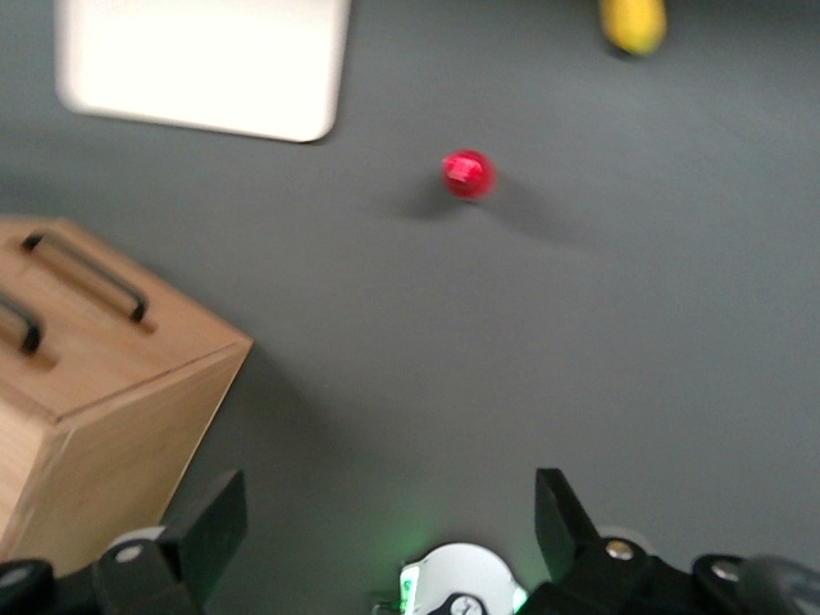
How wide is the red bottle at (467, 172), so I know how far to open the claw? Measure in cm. About 6.5 cm
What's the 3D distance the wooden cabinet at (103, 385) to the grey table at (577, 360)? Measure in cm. About 54.0 cm
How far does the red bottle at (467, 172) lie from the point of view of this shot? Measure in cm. About 55.5 cm
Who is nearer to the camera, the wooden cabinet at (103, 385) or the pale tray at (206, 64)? The wooden cabinet
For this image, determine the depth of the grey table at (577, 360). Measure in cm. About 64.6 cm
